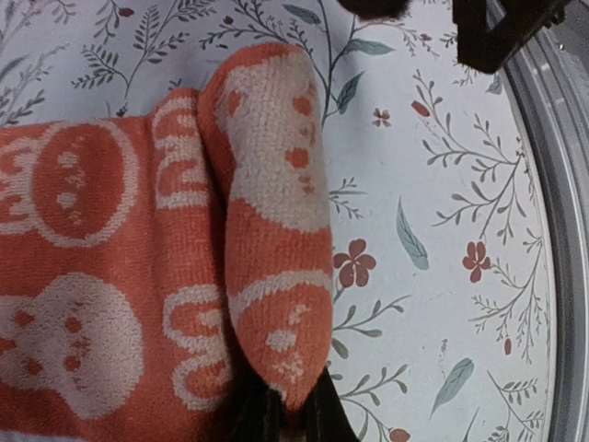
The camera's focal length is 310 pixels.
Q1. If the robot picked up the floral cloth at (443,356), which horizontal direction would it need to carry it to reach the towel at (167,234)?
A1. Left.

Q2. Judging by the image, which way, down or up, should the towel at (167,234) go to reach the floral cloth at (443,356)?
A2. Down.

